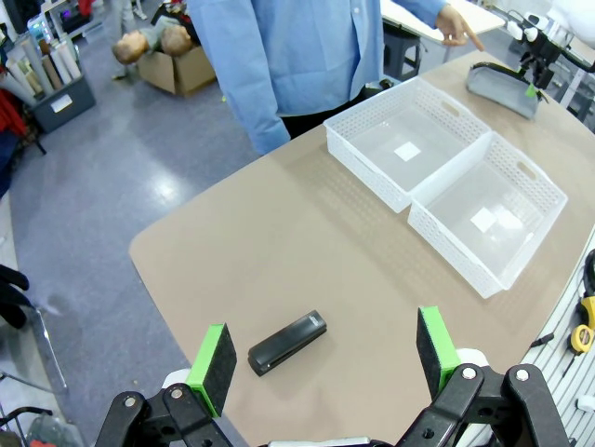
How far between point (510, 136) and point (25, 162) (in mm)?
2961

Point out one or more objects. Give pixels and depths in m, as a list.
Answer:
- stapler (286,342): 0.433 m

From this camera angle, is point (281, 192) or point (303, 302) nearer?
point (303, 302)

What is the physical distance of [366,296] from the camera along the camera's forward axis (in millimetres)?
510

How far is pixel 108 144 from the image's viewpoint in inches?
78.66

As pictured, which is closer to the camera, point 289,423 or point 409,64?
point 289,423

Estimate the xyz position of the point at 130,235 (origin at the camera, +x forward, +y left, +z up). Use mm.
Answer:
(1626, 887, -32)

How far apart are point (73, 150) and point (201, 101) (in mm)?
1002

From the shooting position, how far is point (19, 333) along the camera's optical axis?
1277 millimetres

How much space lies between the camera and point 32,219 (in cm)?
168.8

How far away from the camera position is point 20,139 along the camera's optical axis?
1.878m

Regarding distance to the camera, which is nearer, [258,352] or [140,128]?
[258,352]

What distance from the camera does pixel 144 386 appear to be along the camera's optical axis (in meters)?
1.224

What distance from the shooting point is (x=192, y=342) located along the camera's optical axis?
1.559 ft

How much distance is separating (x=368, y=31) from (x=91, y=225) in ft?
5.628

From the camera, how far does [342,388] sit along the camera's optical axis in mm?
440

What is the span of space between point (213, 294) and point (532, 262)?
0.578 meters

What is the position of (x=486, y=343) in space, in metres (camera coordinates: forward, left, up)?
(0.462, -0.300, -0.183)
